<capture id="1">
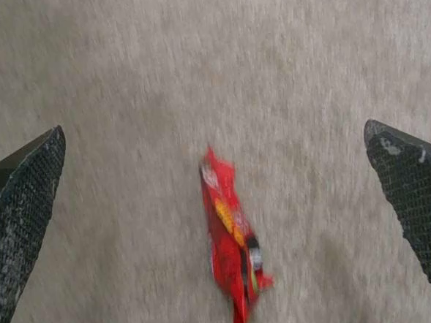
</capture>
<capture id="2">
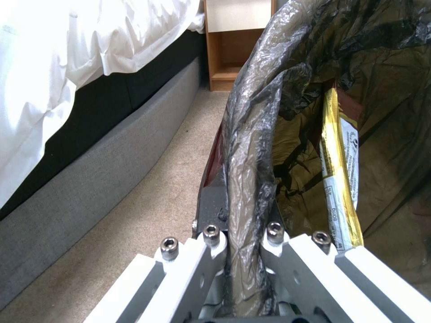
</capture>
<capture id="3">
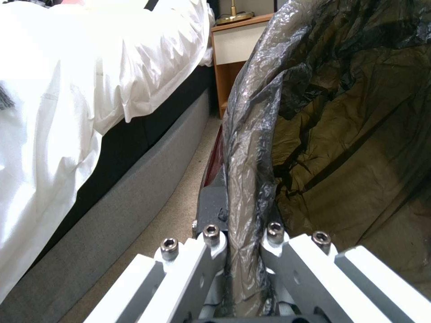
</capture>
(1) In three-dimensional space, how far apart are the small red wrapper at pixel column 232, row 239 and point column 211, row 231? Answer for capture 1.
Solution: 1.4cm
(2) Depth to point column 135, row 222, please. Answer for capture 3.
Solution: 73.5cm
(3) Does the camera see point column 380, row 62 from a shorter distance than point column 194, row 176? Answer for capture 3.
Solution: yes
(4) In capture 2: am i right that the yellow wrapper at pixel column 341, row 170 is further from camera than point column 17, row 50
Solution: no
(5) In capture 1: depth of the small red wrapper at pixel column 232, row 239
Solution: 17.9cm
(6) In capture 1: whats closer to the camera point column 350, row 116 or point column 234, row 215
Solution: point column 234, row 215
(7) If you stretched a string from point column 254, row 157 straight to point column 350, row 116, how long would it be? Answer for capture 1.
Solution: 7.5cm
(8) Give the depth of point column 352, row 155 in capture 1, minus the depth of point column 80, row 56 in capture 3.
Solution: -23.6cm
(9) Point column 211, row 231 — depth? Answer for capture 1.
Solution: 18.9cm
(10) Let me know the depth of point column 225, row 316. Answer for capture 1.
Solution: 17.9cm
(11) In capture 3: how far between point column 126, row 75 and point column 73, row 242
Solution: 35.0cm
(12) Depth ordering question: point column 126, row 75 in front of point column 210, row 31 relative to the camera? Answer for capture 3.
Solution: yes
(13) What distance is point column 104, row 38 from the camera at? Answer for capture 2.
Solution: 48.1cm
